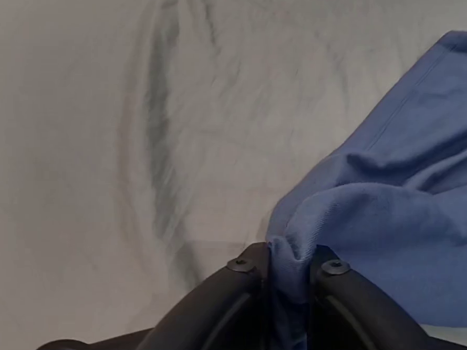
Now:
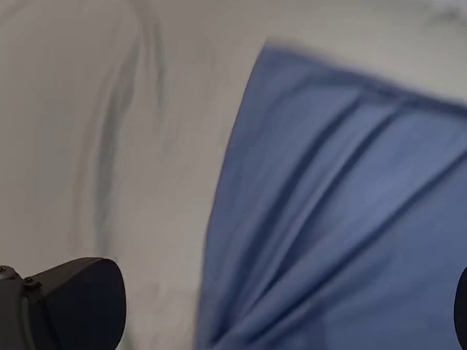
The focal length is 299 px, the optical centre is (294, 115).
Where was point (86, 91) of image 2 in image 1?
[122, 32]
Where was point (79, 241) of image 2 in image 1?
[129, 198]
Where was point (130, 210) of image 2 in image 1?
[194, 158]
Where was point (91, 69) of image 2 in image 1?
[126, 10]
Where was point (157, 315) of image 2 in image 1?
hidden
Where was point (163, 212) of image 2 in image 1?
[235, 156]
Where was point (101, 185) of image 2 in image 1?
[153, 131]
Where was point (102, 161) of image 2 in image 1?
[151, 103]
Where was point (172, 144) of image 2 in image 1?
[235, 79]
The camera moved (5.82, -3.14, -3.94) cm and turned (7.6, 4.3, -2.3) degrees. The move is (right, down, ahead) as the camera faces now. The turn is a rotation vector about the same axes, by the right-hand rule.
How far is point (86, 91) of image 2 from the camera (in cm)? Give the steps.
Same point in image 1: (122, 32)
Lens distortion: too large to triangulate
Depth ≈ 32.6 cm
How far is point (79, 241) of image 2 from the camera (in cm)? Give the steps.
Same point in image 1: (129, 198)
Lens distortion: too large to triangulate
Depth ≈ 19.8 cm
